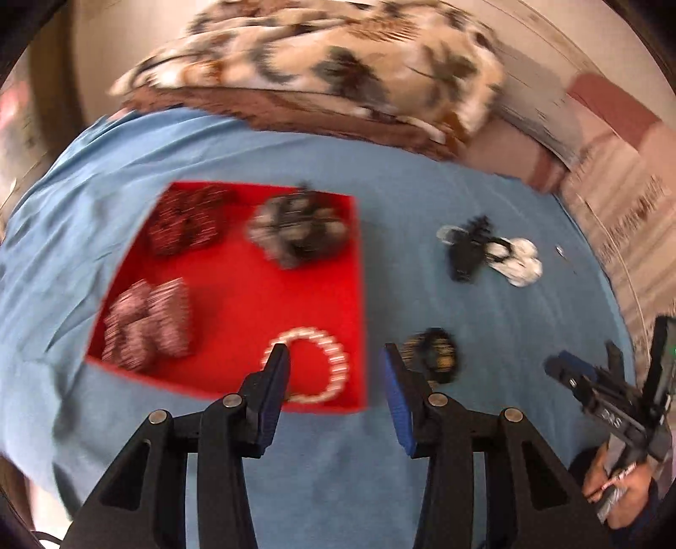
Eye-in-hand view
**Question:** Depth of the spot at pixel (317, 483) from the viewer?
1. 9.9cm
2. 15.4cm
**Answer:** 2

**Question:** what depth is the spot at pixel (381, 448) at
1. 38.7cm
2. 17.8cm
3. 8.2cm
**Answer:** 2

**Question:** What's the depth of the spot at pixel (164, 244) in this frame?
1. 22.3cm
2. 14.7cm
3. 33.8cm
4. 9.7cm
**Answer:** 1

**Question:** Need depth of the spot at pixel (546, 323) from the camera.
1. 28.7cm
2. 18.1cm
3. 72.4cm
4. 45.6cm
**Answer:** 1

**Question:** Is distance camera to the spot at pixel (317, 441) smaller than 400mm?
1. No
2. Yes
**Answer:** 2

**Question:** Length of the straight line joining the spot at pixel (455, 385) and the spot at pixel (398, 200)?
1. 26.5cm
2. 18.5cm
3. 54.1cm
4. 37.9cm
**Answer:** 1

